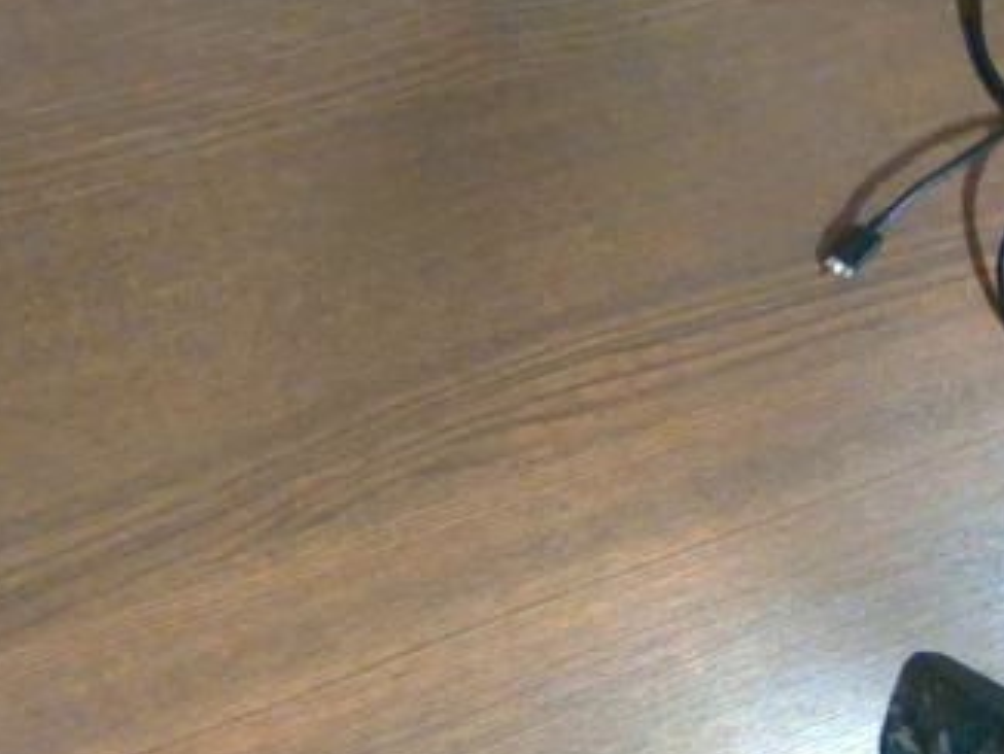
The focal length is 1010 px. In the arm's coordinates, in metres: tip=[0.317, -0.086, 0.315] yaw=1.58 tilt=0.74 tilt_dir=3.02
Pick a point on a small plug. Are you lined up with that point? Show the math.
Small plug: at (857, 245)
Going straight down, the gripper lands at: (324, 644)
Gap right in the picture ≈ 0.248 m
Gap up in the picture ≈ 0.185 m
Picture right, in the arm's axes = (cos(yaw), sin(yaw)) = (cos(1.58), sin(1.58)) = (-0.009, 1.000)
Picture up, in the arm's axes = (-sin(yaw), cos(yaw)) = (-1.000, -0.009)
Move = gap right · picture right + gap up · picture up = 0.248 · (-0.009, 1.000) + 0.185 · (-1.000, -0.009) = (-0.187, 0.246) m
New position = tip + move = (0.317, -0.086) + (-0.187, 0.246) = (0.130, 0.160) m
Length of the move = √((-0.187)² + 0.246²) = 0.309 m
Lined up (within 0.02 m)? 0.309 ≥ 0.02, so no
